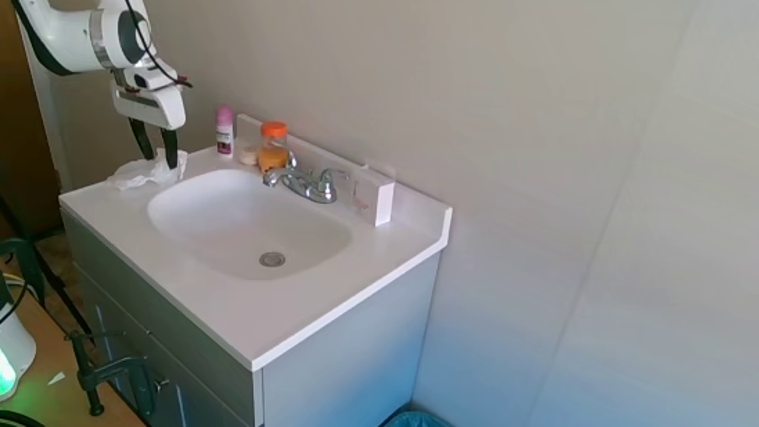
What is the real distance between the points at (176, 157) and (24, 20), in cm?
35.6
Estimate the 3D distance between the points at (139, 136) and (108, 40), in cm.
27.7
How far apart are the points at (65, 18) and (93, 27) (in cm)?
5.3
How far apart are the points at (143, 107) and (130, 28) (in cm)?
18.8
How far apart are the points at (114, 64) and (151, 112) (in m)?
0.141
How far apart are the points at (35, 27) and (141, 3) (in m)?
0.195
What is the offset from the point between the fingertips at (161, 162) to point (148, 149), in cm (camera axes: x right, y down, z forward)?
-3.0, -3.1, 1.3
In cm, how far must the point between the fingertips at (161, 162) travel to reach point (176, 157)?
5.6
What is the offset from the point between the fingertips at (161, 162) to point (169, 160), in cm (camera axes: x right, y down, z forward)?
3.0, 0.2, -4.8
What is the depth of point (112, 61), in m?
0.909
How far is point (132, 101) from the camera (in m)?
1.077
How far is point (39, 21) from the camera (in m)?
0.852
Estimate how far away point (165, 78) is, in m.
0.997
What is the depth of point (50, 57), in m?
0.898
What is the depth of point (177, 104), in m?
1.020
